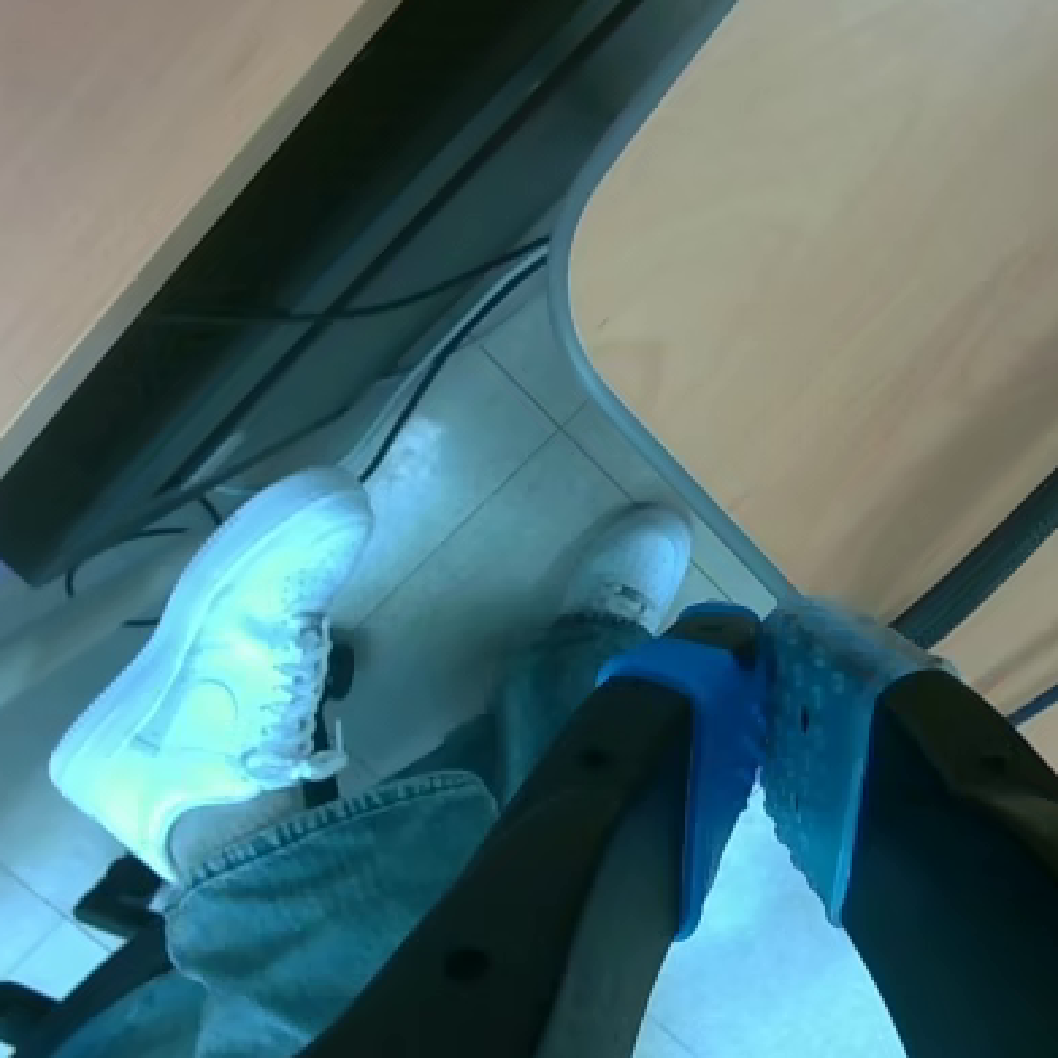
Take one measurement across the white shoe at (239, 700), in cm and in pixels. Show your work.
Actual size ≈ 25.0 cm
Edge pixels: (130, 852), (371, 519)
Apparent size = √((371 - 130)² + (852 - 519)²) = 411 px
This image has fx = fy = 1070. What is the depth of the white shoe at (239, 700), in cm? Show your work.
Distance = focal length · actual size / apparent size = 1070 · 25.0 / 411 = 65.1 cm
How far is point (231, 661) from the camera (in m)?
0.60
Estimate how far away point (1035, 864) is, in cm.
7.8
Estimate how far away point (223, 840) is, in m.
0.63
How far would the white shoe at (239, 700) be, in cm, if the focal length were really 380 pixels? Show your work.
Distance = focal length · actual size / apparent size = 380 · 25.0 / 411 = 23.1 cm
